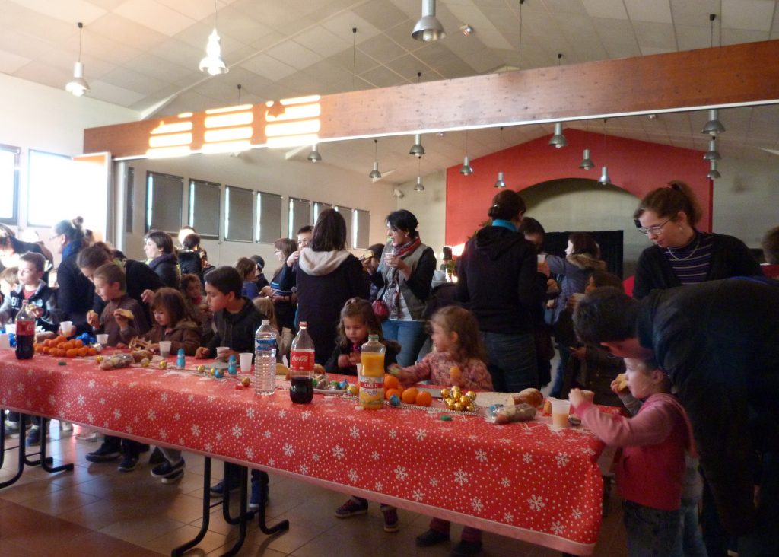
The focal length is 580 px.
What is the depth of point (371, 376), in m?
1.911
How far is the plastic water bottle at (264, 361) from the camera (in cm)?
216.2
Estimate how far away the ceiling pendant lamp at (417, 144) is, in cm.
896.1
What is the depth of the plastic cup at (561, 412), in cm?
171.9
